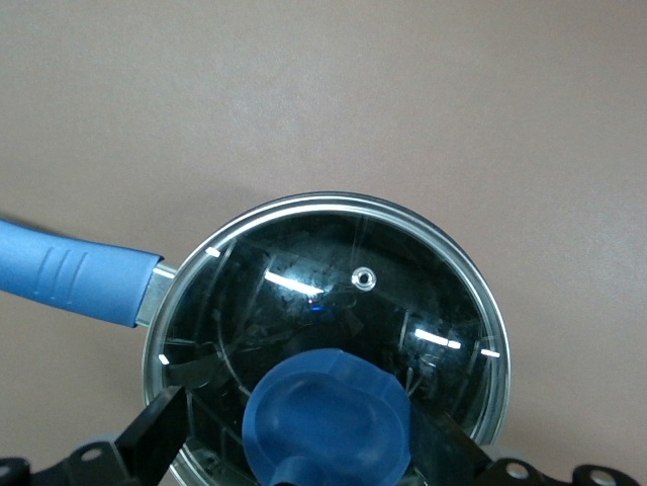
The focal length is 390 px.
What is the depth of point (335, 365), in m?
0.14
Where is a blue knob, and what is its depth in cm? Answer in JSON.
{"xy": [329, 415], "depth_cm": 13.8}
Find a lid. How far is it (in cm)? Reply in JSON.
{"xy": [334, 278], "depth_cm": 17.6}
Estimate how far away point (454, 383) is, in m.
0.18
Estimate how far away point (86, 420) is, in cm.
27.6
